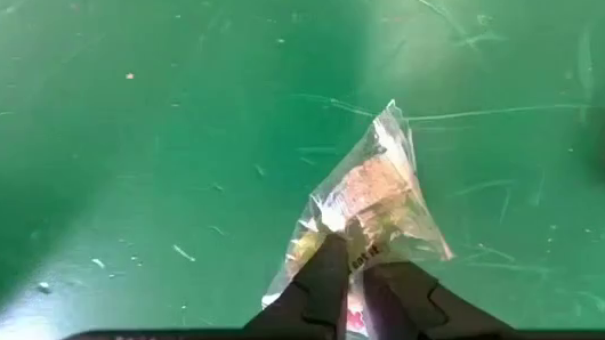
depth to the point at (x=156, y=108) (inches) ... 3.9
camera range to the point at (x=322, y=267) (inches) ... 3.2
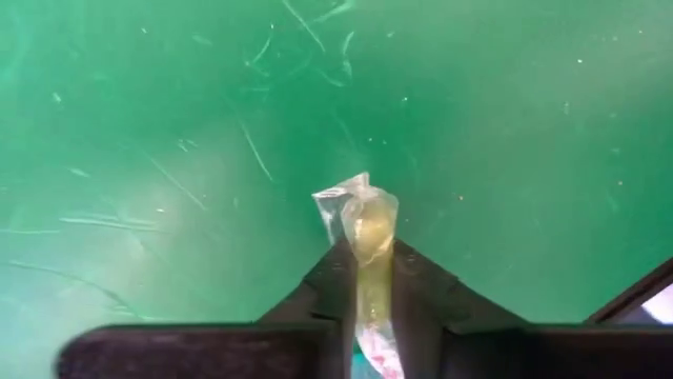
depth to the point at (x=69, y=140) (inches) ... 3.2
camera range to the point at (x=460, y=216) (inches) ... 4.6
